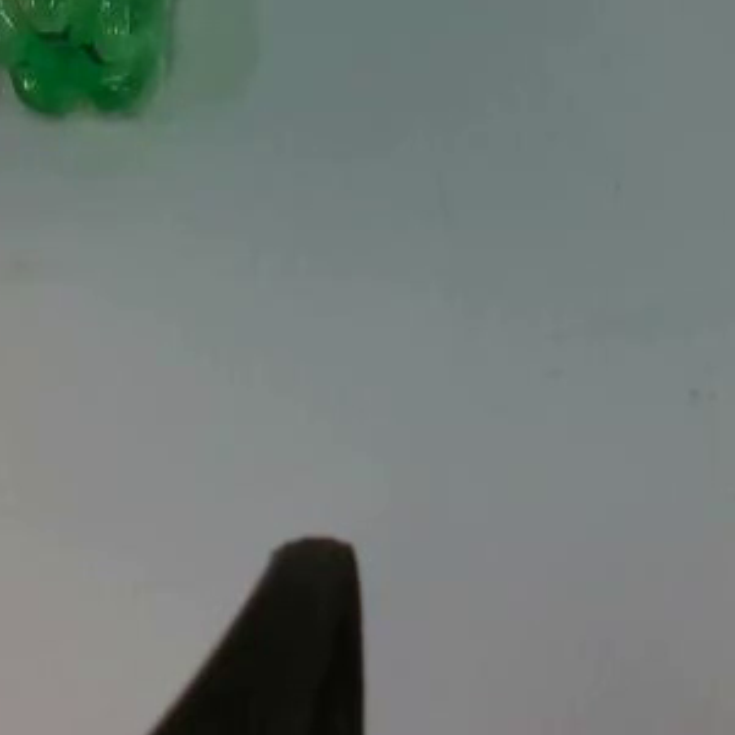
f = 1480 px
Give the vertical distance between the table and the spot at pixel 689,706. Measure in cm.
0.0
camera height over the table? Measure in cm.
37.7
